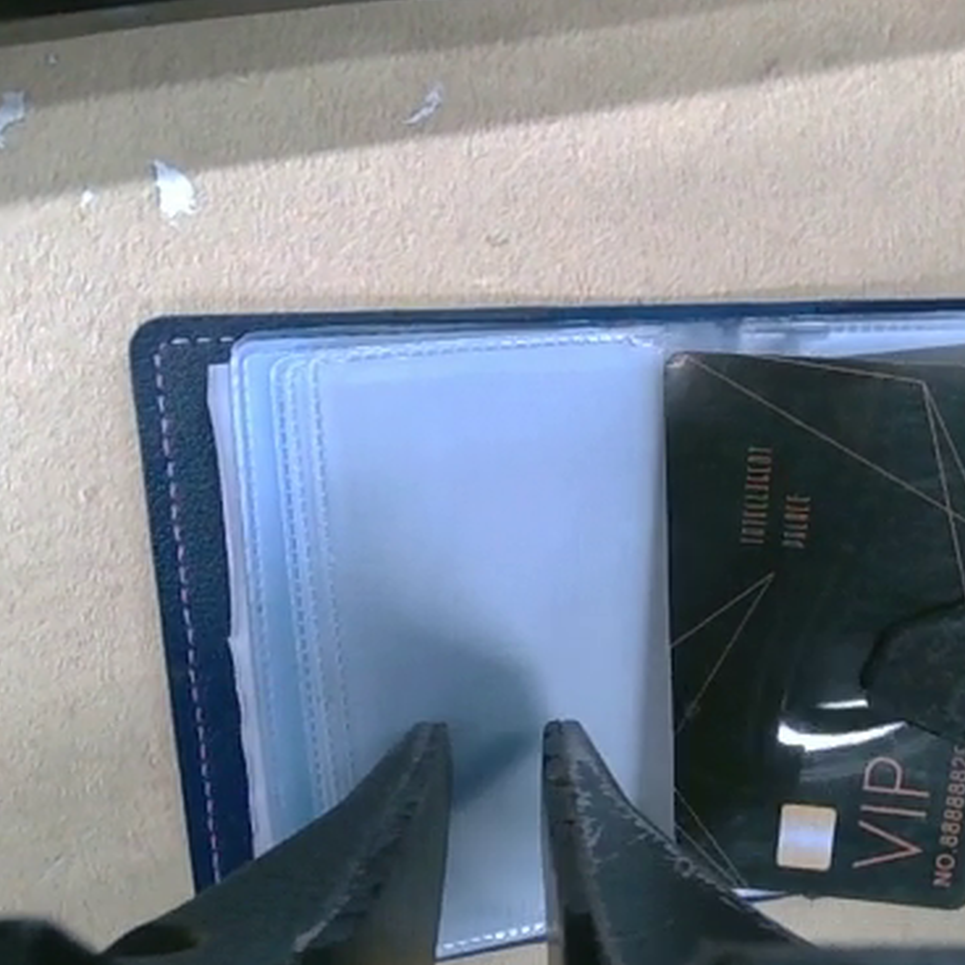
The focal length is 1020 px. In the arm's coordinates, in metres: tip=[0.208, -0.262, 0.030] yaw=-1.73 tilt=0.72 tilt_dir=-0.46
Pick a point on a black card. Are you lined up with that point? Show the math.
Black card: at (848, 496)
Spot straight below the gripper: (487, 733)
Gap right in the image ≈ 0.056 m
Gap up in the image ≈ 0.035 m
Image right, in the arm's axes = (cos(yaw), sin(yaw)) = (cos(-1.73), sin(-1.73)) = (-0.159, -0.987)
Image up, in the arm's axes = (-sin(yaw), cos(yaw)) = (0.987, -0.159)
Move = gap right × image right + gap up × image up = 0.056 × (-0.159, -0.987) + 0.035 × (0.987, -0.159) = (0.026, -0.061) m
Target = tip + move = (0.208, -0.262) + (0.026, -0.061) = (0.234, -0.323) m
Length of the move = √(0.026² + (-0.061)²) = 0.066 m
Lined up (within 0.02 m)? 0.066 ≥ 0.02, so no
